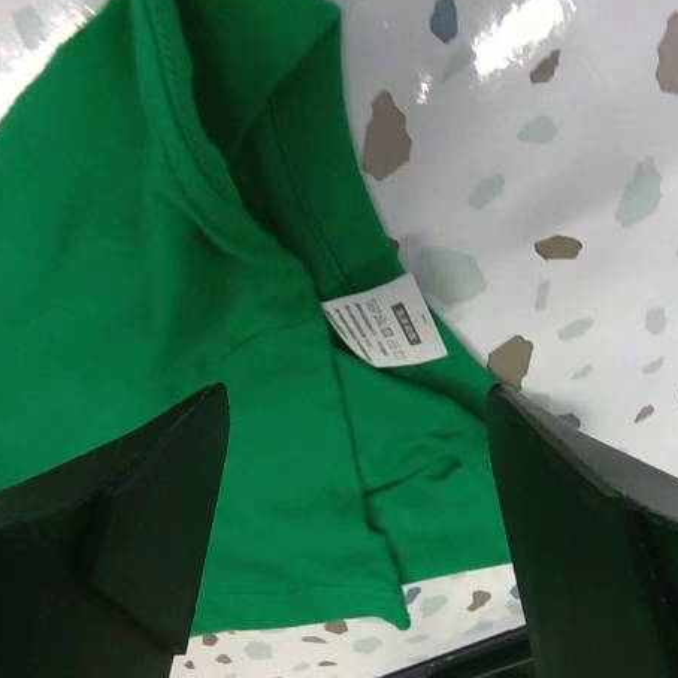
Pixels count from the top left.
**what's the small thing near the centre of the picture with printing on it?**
It's a white care label sewn into the garment.

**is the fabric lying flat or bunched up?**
It's partly bunched, with folds and creases in it.

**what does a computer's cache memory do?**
It keeps frequently used data close to the processor so it can be accessed faster.

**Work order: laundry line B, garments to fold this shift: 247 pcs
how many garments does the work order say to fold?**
The work order says to fold 247 pcs.

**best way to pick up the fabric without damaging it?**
Pinch a fold gently and lift slowly.

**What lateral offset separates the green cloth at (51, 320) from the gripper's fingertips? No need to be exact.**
About 9 centimetres to the left.

